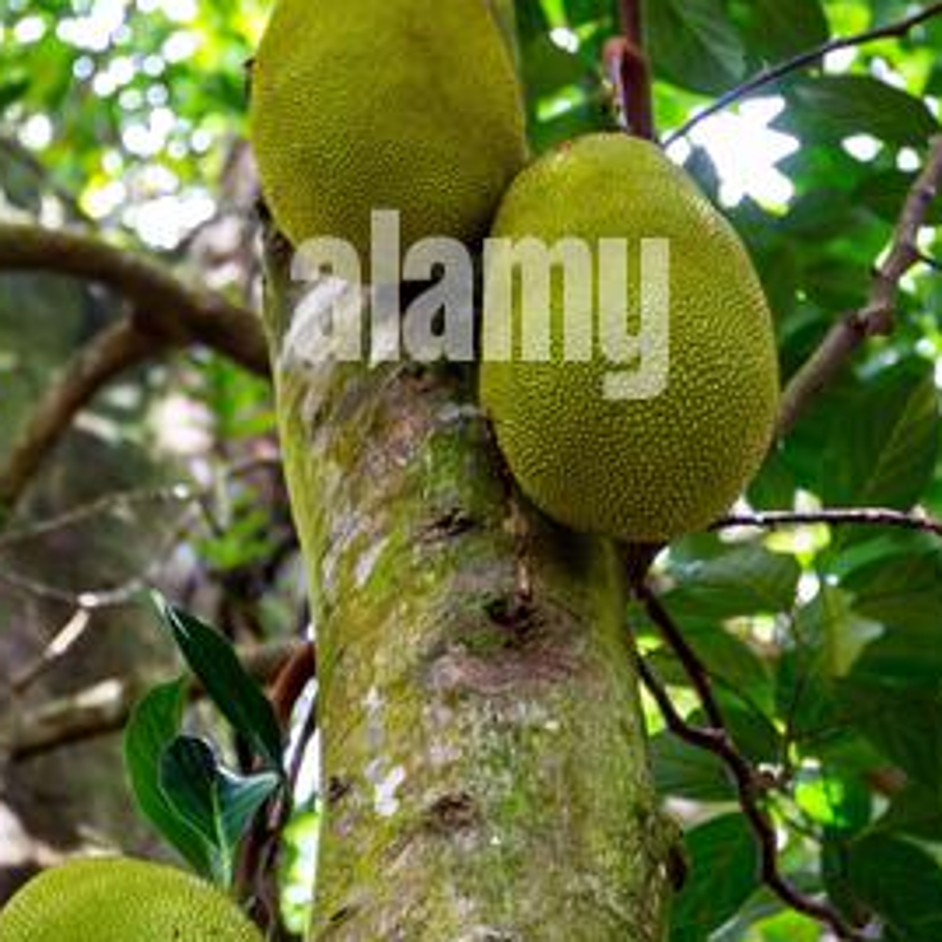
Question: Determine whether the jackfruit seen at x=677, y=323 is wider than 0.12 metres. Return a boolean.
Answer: True

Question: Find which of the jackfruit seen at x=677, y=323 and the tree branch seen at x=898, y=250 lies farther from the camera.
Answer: tree branch

